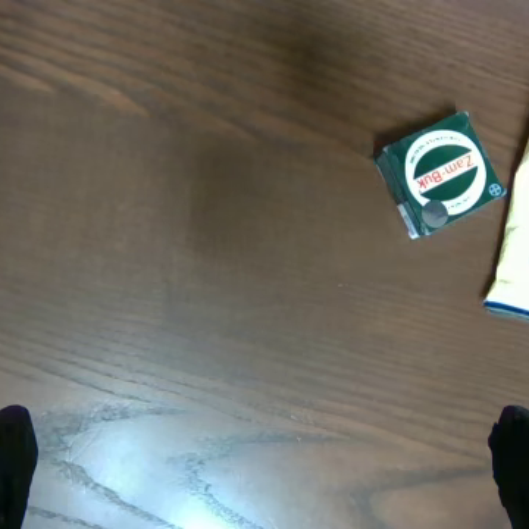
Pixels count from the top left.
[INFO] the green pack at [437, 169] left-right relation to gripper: Right
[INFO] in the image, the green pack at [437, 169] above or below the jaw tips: Above
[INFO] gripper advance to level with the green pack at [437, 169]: 22.8 centimeters
